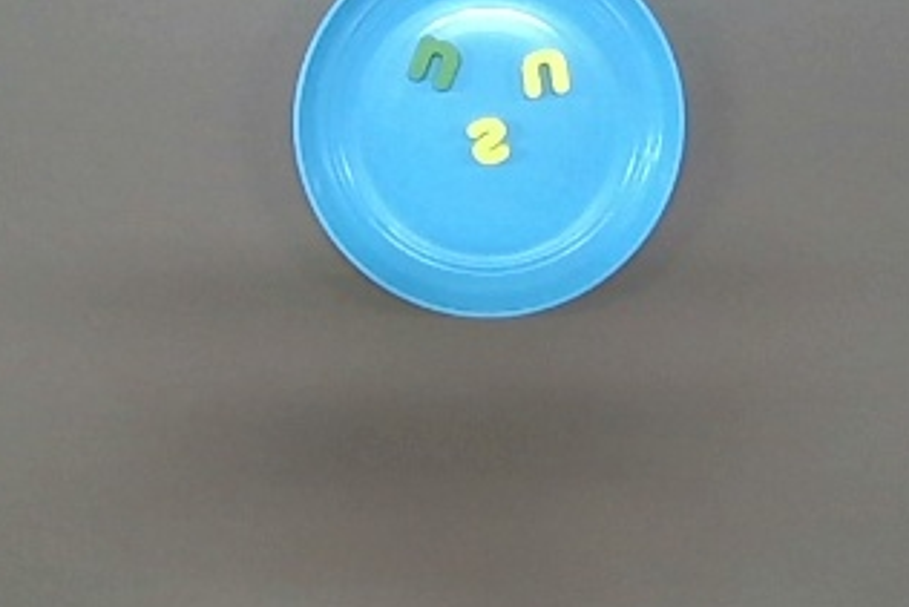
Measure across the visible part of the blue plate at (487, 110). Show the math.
Real span ≈ 19.6 cm
Opposite edges: (294, 122), (683, 122)
Span in pixels = 683 − 294 = 389 px
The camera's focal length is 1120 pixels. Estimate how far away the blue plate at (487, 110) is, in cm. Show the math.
Distance from the camera = focal length × real span / span in pixels = 1120 × 19.6 / 389 = 56.4 cm
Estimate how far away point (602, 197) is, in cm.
58.3
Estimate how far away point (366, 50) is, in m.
0.57
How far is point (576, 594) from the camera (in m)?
0.64
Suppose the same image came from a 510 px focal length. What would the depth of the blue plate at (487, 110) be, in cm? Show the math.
Distance from the camera = focal length × real span / span in pixels = 510 × 19.6 / 389 = 25.7 cm
